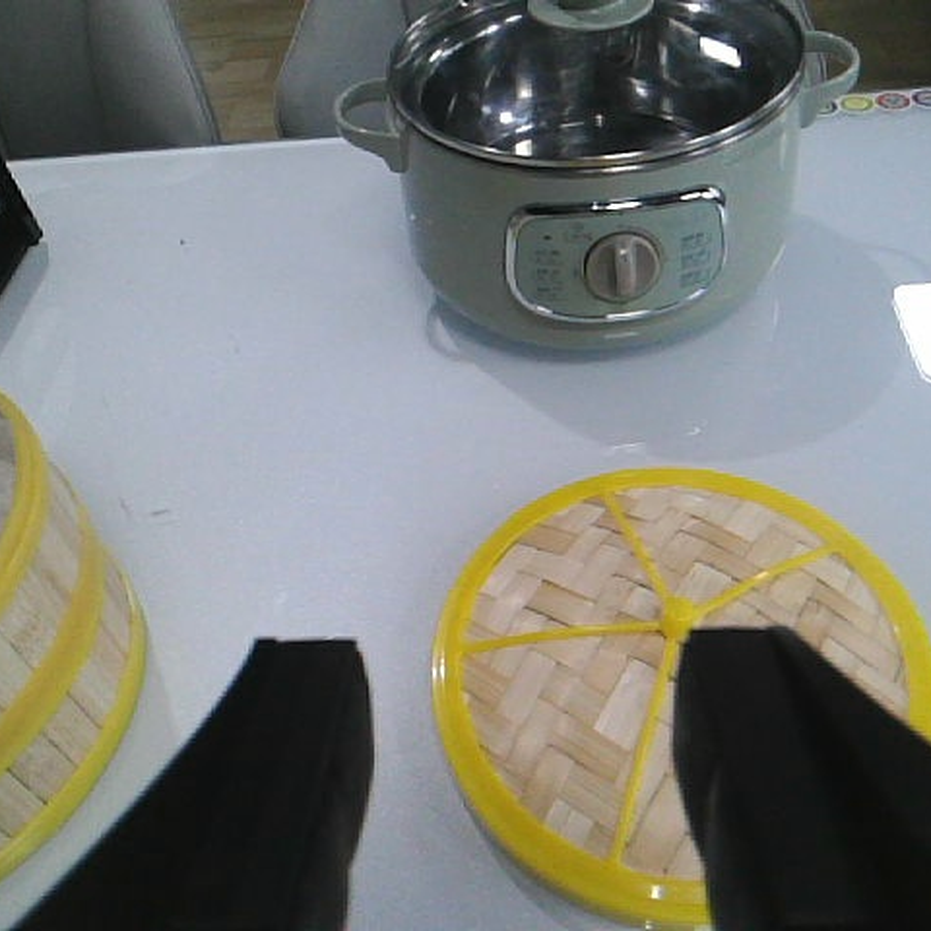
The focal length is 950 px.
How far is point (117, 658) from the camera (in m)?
0.440
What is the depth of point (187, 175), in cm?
78.0
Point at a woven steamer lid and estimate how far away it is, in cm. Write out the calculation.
Location: (569, 615)
Opposite edges: (481, 821), (844, 532)
Apparent size = sqrt((844 - 481)**2 + (821 - 532)**2) = 464 px
True size ~ 21.8 cm
Distance from the camera = focal length * true size / apparent size = 950 * 21.8 / 464 = 44.6 cm
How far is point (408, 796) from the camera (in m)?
0.416
